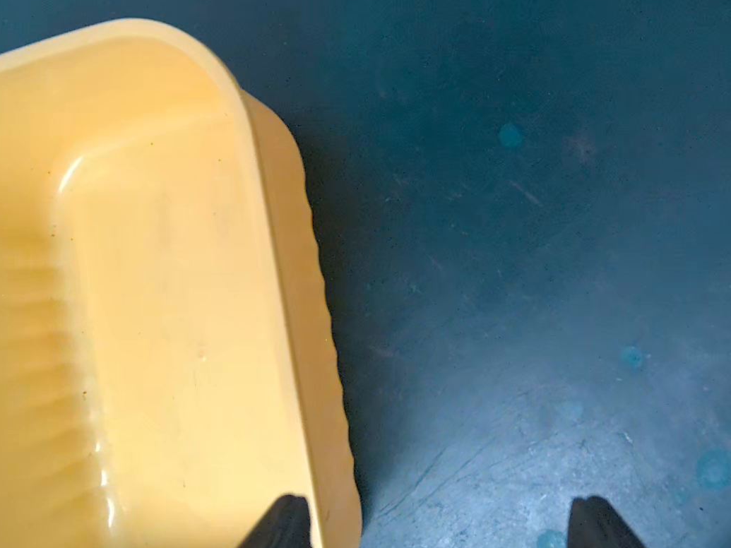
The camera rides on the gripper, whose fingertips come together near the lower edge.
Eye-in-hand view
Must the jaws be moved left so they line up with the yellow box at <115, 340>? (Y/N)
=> Y
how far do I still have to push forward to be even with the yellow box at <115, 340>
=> 0.142 m
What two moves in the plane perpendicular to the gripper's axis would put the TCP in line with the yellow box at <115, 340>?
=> 0.164 m left and 0.058 m down
